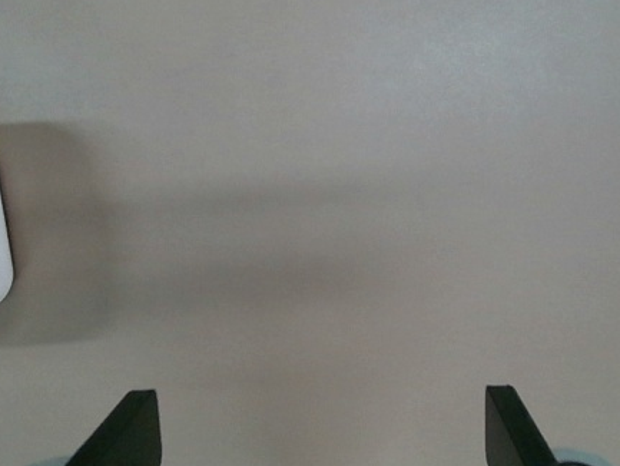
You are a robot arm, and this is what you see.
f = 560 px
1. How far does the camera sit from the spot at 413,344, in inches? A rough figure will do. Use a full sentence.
The spot at 413,344 sits 25 inches from the camera.
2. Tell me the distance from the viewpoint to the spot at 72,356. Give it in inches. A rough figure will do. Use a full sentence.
In camera coordinates, the spot at 72,356 has a depth of 27 inches.
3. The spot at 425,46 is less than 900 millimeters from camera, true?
yep
